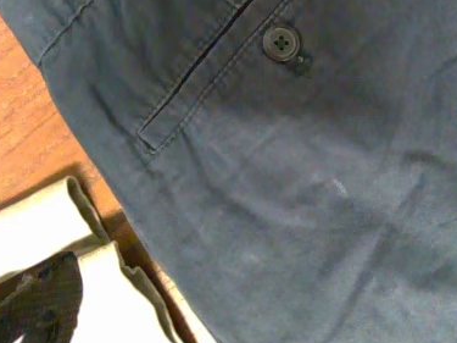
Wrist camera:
**Question:** Should the button @ (282, 39) go down or up in the frame in order to reach the navy garment @ (317, 189)?
**Answer:** down

**Question:** Is the button @ (282, 39) narrow enough for the robot's fingers, which open to 4 centimetres?
**Answer:** yes

**Question:** With the wrist camera held in place, toward which side should the navy garment @ (317, 189) be moved to centre it horizontally in the image?
**Answer:** left

